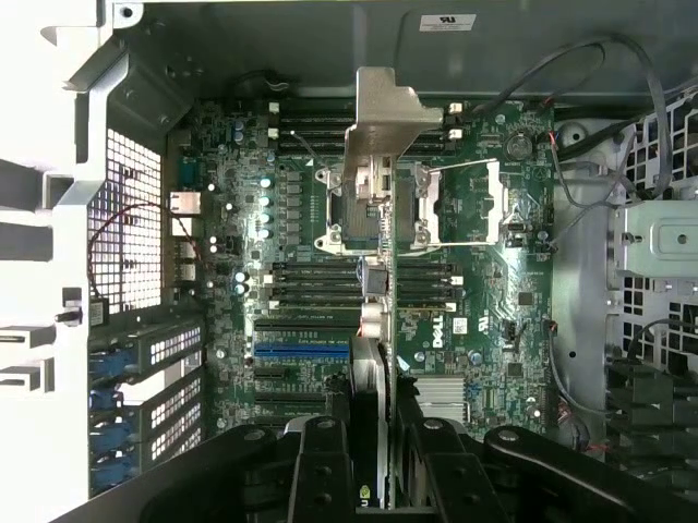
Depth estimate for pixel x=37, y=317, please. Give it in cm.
Pixel x=37, y=317 lies at roughly 37.5 cm from the camera.

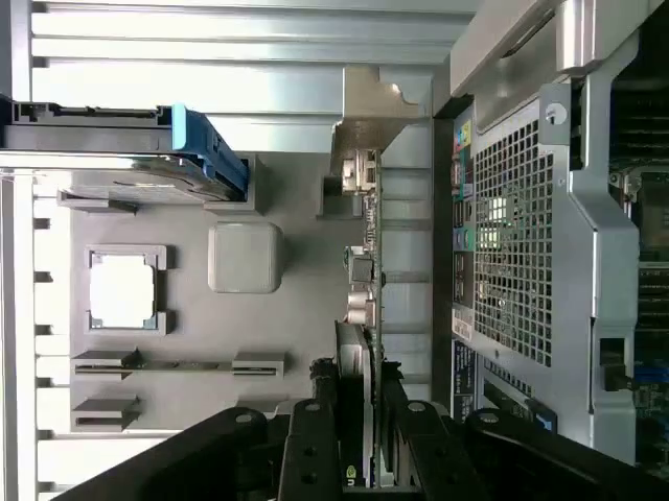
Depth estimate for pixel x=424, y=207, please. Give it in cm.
Pixel x=424, y=207 lies at roughly 31.2 cm from the camera.

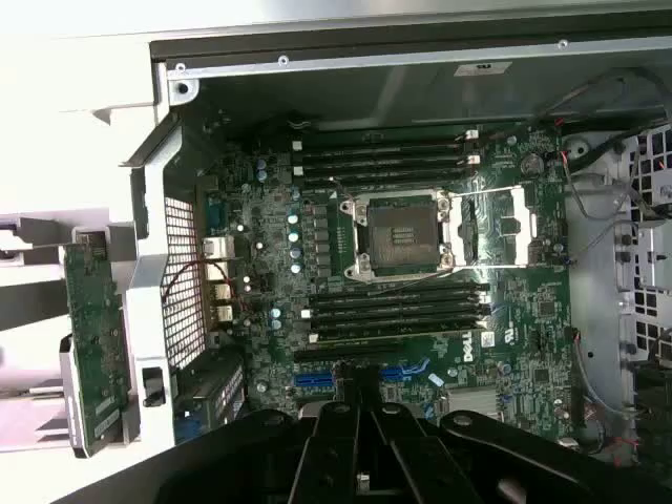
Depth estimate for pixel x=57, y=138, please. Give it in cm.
Pixel x=57, y=138 lies at roughly 36.2 cm from the camera.

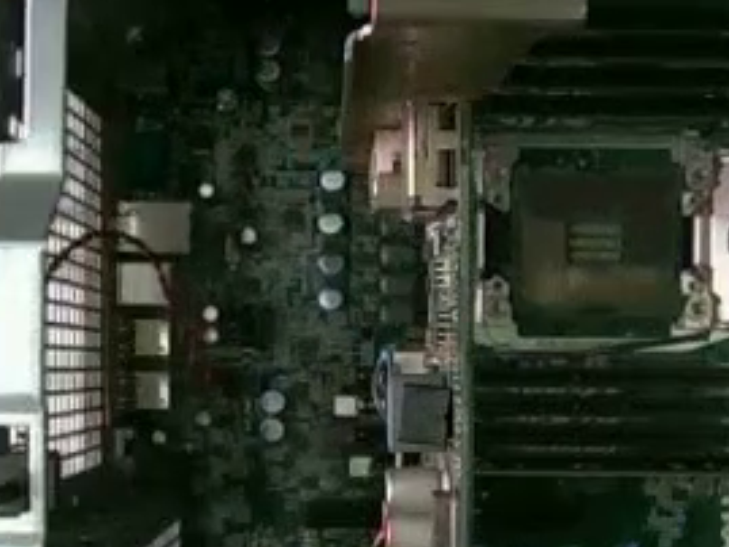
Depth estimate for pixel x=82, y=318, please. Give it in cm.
Pixel x=82, y=318 lies at roughly 30.8 cm from the camera.

